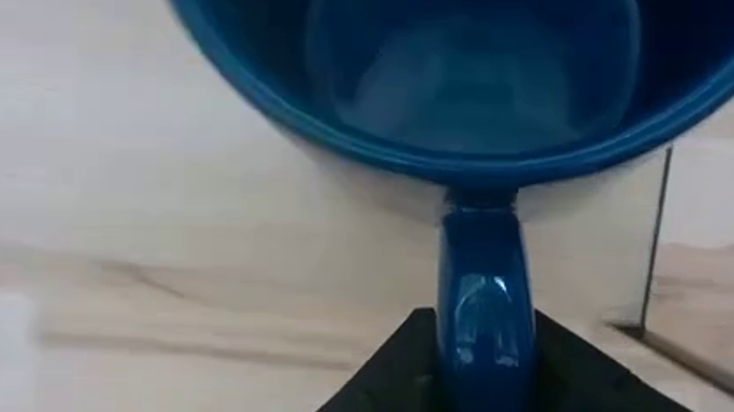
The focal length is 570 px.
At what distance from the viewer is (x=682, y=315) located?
218 millimetres

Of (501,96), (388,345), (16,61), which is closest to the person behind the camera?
(388,345)

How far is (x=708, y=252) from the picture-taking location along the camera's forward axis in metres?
0.218

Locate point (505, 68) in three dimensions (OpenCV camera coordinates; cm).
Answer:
(4.1, -4.1, 16.6)

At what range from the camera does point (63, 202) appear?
0.218 m

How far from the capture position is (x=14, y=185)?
0.214m

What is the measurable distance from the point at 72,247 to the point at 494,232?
0.186 metres

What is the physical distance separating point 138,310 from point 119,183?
0.159ft

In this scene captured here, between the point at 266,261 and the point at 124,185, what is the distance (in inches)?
2.36

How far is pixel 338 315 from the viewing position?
220mm

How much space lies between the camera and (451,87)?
6.57 inches

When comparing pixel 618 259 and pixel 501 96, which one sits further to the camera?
pixel 618 259

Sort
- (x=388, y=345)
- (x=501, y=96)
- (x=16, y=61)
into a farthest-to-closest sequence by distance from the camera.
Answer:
(x=16, y=61)
(x=501, y=96)
(x=388, y=345)

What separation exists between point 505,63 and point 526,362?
0.111 m

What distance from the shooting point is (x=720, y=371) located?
21.8cm

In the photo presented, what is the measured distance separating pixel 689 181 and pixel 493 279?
0.178 m

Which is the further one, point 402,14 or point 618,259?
point 618,259

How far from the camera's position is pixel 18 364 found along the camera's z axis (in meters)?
0.221

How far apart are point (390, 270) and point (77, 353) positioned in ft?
0.405

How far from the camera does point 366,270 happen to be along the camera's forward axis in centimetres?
21.9

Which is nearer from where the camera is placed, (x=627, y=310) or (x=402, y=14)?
(x=402, y=14)

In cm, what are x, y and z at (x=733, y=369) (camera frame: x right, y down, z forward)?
(15.1, 6.7, 21.8)

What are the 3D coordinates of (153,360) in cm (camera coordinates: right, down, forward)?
(-8.1, 6.0, 22.0)
